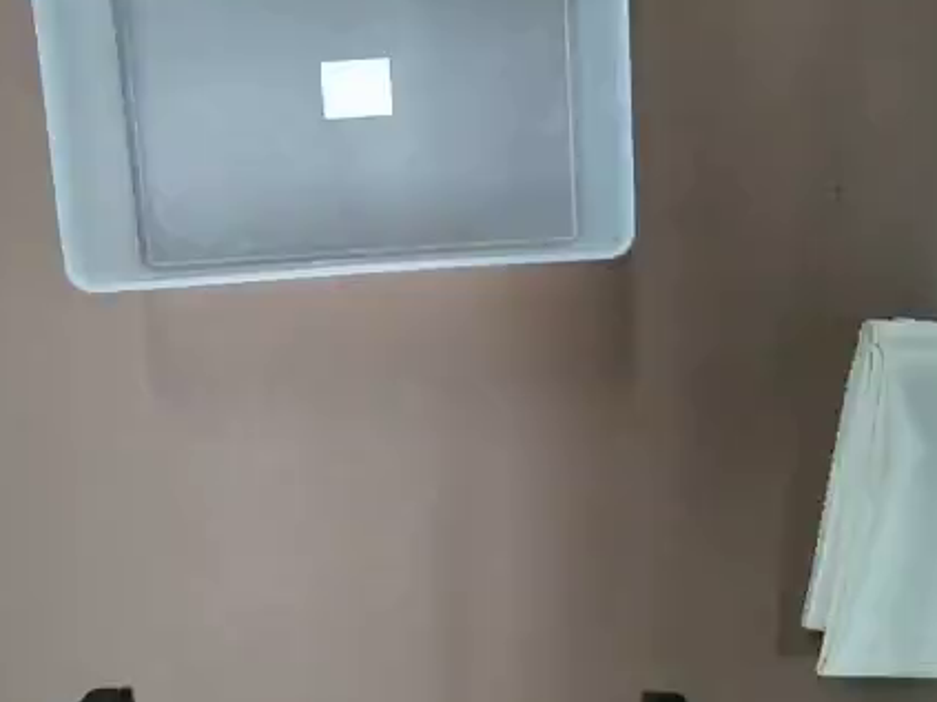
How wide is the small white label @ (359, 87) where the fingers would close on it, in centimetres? 4.5
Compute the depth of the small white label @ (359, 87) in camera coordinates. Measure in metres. 0.565
